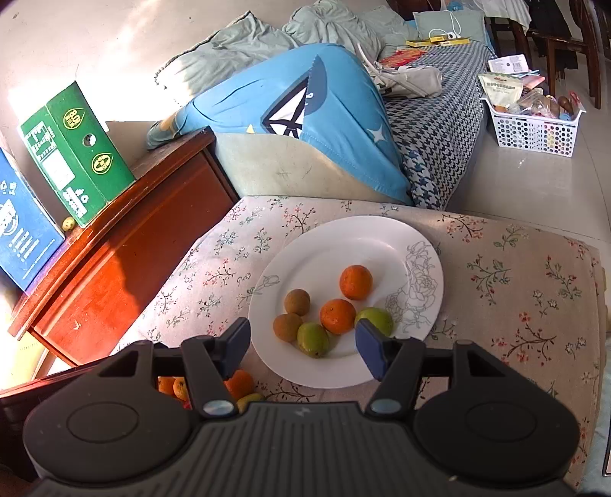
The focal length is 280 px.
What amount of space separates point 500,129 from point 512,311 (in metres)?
1.00

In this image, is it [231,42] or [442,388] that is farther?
[231,42]

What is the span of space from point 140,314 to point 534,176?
1.19m

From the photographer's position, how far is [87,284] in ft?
1.15

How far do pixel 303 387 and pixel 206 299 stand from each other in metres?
0.21

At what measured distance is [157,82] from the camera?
546 mm

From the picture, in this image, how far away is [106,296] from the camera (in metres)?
0.38

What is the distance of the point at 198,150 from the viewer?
44.4 cm

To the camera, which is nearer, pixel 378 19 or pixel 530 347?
pixel 530 347

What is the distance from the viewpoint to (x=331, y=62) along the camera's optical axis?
0.847 feet

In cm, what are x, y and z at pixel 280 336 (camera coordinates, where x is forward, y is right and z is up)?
(26.4, -2.0, -7.5)

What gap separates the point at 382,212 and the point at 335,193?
0.276 ft

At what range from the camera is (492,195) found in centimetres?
74.3

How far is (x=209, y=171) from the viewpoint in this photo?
48.6 centimetres

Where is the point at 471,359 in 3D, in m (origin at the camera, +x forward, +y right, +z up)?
(0.072, 0.053, -0.032)

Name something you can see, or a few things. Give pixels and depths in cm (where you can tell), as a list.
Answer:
- blue cushion (306, 126): 32.9 cm
- white basket (535, 130)
- white plate (382, 241): 30.2 cm

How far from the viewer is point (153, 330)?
0.38 meters

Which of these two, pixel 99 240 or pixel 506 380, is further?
pixel 99 240
